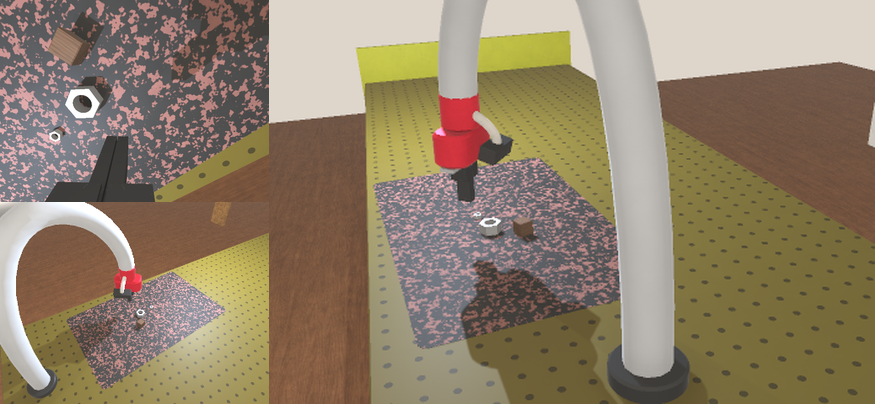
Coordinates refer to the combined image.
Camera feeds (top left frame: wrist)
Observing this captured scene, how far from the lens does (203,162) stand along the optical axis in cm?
18.7

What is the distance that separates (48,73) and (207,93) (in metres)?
0.181

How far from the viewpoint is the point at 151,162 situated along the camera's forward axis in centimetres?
18.8

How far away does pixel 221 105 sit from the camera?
0.531 ft

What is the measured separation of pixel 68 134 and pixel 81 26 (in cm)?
12.8

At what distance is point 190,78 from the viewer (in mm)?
153

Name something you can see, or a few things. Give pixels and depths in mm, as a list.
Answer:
- nut (78,107): 155 mm
- cube (68,47): 122 mm

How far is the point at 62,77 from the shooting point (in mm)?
155

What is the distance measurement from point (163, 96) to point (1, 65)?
18.4 cm

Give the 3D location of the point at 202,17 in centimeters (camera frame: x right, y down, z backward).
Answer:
(6.7, -8.2, -13.5)

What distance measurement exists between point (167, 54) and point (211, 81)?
5.9cm

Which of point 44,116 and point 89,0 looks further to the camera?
point 44,116

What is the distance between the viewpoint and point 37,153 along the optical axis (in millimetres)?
186

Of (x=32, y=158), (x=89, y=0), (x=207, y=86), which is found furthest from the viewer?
(x=32, y=158)

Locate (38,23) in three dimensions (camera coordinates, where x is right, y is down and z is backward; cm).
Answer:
(-9.7, -7.8, -13.8)

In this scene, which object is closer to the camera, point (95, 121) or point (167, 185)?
point (95, 121)

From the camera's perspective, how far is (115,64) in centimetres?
15.0

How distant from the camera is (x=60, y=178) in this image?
0.199 meters
